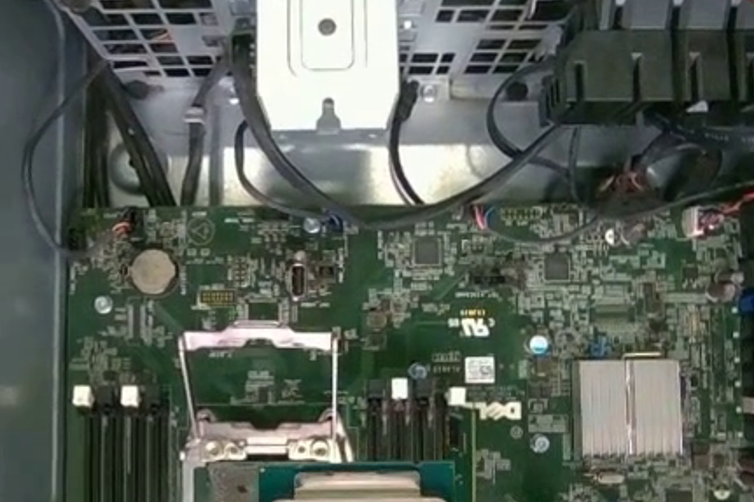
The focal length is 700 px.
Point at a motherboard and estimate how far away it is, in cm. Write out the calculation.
Position in the image: (244, 340)
Edge pixels: (69, 412), (745, 439)
Size in the image = √((745 − 69)² + (439 − 412)²) = 677 px
Real size ≈ 30.0 cm
Depth = focal length × real size / size in the image = 700 × 30.0 / 677 = 31.0 cm
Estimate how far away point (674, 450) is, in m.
0.297
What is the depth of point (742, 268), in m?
0.307
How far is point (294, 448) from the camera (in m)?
0.302
